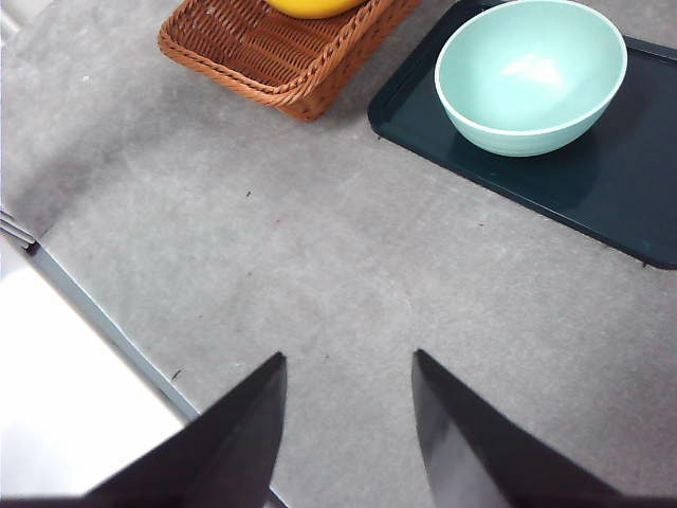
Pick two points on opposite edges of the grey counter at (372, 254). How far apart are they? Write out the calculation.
True span ≈ 47.2 cm
Edges: (51, 254), (623, 254)
Apparent span = 623 - 51 = 572 px
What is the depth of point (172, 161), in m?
0.455
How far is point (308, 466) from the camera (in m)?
0.303
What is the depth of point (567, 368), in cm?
28.7
